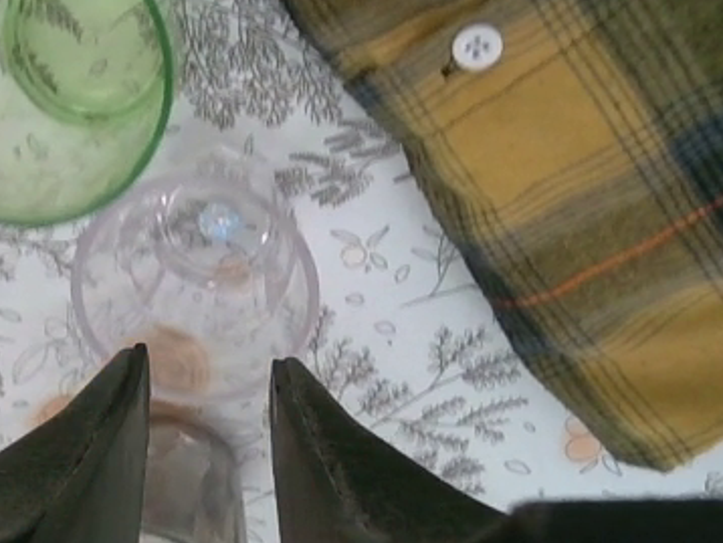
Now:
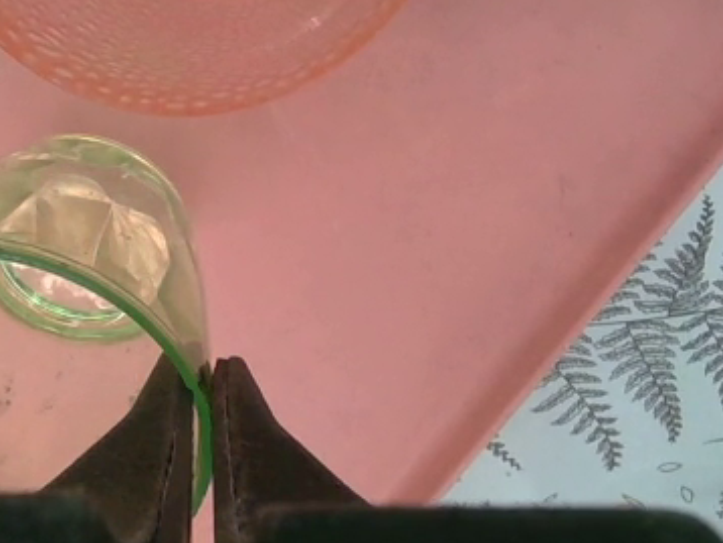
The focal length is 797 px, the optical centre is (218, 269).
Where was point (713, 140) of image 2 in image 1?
out of view
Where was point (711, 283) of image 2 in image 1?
out of view
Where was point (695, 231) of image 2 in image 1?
out of view
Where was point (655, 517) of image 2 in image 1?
on the gripper
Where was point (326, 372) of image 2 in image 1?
out of view
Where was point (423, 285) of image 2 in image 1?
out of view
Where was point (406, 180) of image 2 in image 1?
out of view
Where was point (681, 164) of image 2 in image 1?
out of view
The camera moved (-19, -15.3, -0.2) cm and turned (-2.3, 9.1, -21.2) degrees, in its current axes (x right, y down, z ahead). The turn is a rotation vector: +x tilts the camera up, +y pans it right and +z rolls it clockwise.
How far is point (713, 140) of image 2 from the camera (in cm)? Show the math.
In image 1: out of view, so can't triangulate
Estimated depth ≈ 20.0 cm
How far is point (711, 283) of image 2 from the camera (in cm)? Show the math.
In image 1: out of view, so can't triangulate
Estimated depth ≈ 22.2 cm
